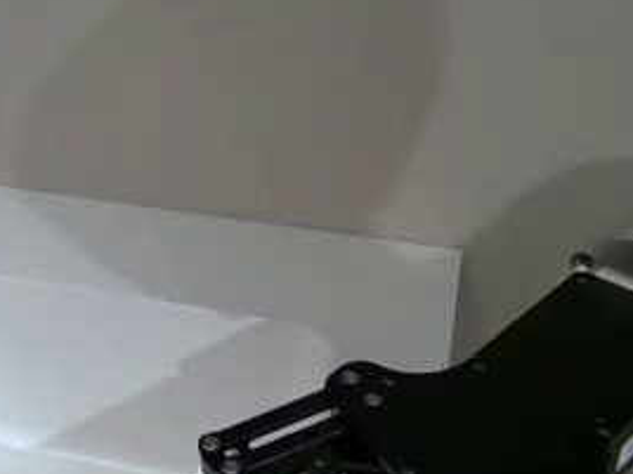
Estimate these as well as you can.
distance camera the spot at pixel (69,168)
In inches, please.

Roughly 34.5 in

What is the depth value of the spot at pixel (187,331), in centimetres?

Roughly 51.9 cm

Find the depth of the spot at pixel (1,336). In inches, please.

Roughly 21.0 in

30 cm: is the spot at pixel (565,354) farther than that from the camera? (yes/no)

No

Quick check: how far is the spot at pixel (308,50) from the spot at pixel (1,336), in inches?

Roughly 14.9 in

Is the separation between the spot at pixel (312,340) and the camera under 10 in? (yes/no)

No

